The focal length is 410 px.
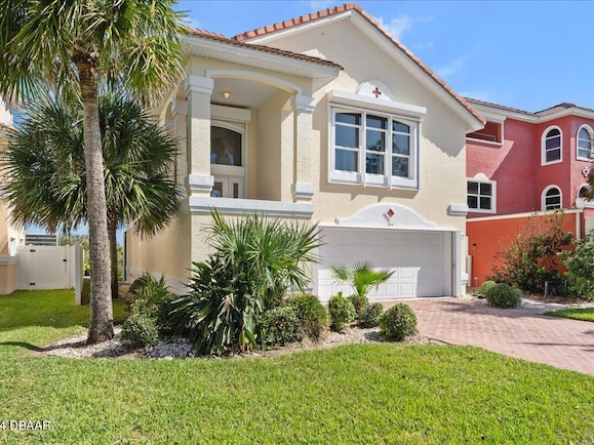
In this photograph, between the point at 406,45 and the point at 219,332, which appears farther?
the point at 406,45

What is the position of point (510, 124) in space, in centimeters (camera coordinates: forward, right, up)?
(2198, 1135, 521)

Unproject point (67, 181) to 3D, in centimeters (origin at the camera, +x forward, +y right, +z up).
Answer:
(1029, -575, 101)

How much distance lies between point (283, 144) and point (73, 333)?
7.30 m

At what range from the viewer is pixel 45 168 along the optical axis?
10.7 meters

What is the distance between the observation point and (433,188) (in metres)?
15.1

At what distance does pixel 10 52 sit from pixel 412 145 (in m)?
11.9

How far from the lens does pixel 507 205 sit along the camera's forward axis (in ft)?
71.0

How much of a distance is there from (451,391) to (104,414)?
4337 millimetres

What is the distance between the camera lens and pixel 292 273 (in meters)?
8.12

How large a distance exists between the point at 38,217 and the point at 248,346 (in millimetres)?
7220

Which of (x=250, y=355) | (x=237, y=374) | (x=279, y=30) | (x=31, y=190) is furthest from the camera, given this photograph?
(x=279, y=30)

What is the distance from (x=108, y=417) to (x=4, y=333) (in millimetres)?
6258

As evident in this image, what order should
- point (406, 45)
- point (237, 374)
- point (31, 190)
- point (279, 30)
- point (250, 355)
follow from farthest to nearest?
point (406, 45)
point (279, 30)
point (31, 190)
point (250, 355)
point (237, 374)

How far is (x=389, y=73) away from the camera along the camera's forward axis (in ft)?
48.6

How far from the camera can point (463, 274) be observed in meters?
15.7

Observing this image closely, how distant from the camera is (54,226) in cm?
1119

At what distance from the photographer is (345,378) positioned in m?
5.93

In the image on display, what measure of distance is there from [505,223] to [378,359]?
1369 cm

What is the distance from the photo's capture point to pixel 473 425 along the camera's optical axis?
15.1 ft

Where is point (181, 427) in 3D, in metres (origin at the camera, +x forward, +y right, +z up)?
(4.48, -1.26, -2.23)

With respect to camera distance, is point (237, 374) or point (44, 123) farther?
point (44, 123)
